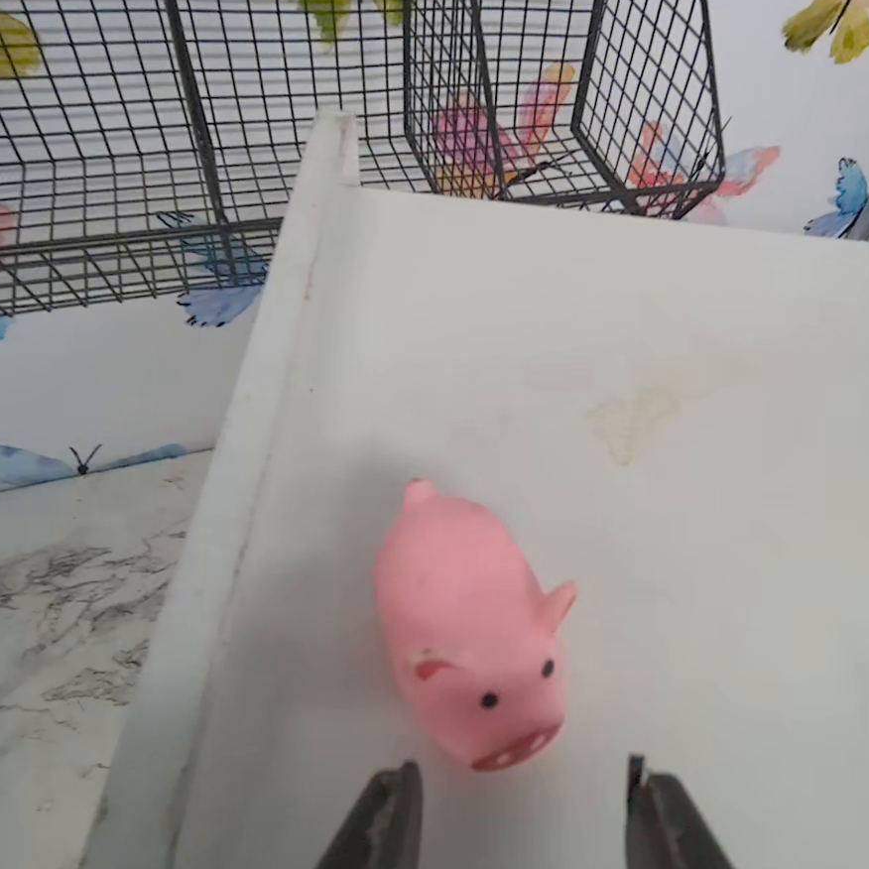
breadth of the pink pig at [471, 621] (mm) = 30
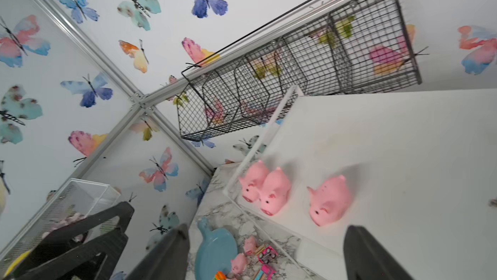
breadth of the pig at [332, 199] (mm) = 43
